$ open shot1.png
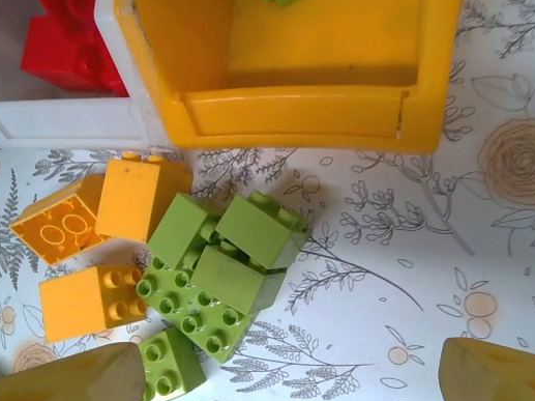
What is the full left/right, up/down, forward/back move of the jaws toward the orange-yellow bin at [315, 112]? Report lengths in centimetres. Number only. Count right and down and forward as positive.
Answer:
(+1, -4, +9)
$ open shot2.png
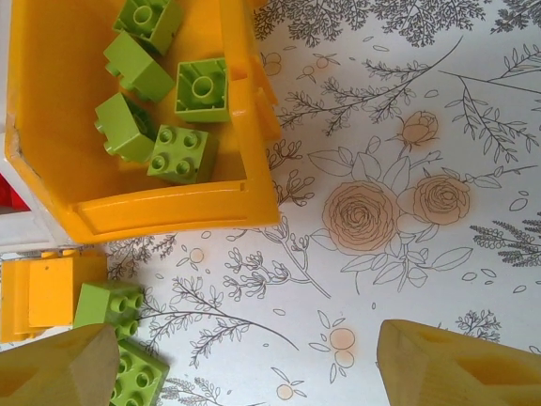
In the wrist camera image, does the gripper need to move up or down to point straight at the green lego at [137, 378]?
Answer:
down
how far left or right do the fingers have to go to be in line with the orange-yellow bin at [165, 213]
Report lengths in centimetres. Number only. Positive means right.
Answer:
-4
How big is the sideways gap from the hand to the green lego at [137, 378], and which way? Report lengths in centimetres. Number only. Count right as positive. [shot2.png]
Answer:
-6
